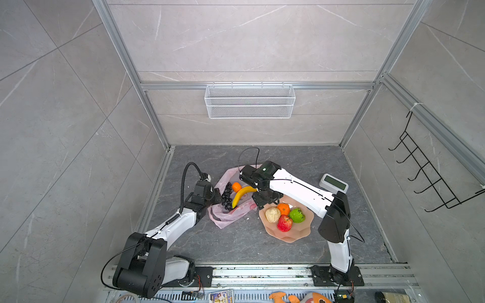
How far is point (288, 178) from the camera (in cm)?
55.7
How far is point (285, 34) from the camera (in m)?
0.773
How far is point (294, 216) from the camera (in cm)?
84.5
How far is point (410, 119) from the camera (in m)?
0.753
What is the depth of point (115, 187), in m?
0.790
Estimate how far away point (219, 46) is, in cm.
81.0
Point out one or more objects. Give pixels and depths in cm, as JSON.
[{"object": "white wire mesh basket", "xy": [221, 103], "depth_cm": 90.1}, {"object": "black wire hook rack", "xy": [437, 180], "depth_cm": 63.6}]
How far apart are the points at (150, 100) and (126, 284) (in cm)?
89.6
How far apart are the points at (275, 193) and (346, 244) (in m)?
0.284
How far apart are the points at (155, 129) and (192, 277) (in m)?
0.842
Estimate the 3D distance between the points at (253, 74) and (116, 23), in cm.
60.2
